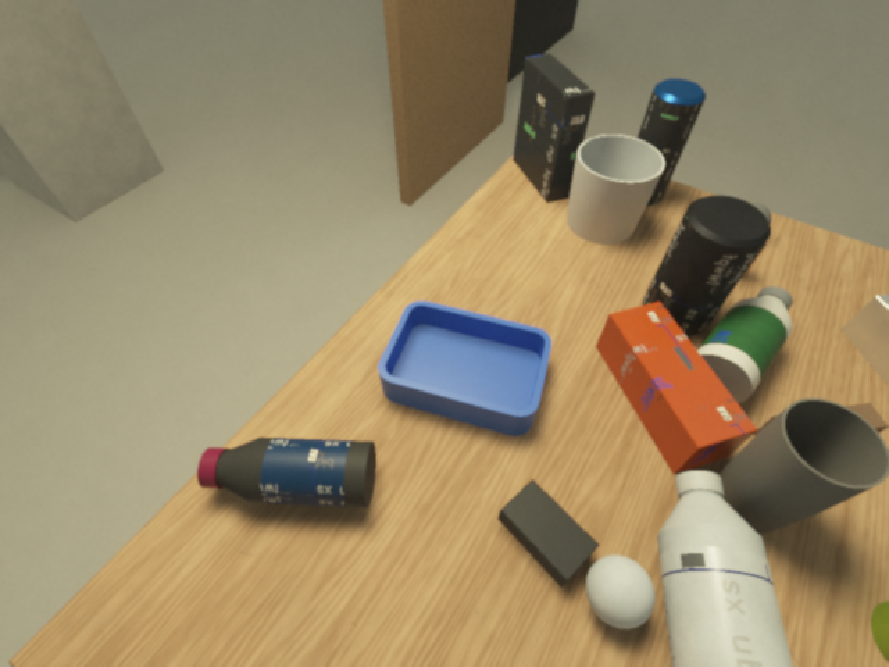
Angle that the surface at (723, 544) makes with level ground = 11°
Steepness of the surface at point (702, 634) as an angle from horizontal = 47°
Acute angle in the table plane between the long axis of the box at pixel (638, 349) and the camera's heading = 17°
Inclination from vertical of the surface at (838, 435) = 1°
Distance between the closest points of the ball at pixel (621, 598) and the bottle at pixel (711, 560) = 0.006 m
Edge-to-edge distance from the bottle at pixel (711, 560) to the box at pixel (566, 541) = 0.039 m
